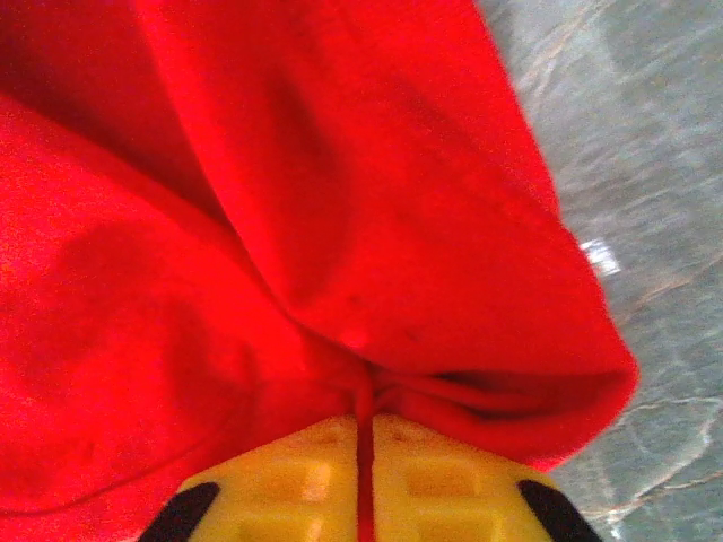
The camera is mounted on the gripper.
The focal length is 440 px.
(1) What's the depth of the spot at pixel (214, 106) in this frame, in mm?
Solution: Its depth is about 72 mm.
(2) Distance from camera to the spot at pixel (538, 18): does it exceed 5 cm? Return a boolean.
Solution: true
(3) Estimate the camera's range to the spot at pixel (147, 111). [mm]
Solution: The depth is 78 mm.
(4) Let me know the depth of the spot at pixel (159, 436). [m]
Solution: Maybe 0.105 m.
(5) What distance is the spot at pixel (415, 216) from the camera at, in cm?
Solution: The depth is 7.6 cm.
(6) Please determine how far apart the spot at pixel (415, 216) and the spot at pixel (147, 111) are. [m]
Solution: I get 0.051 m.
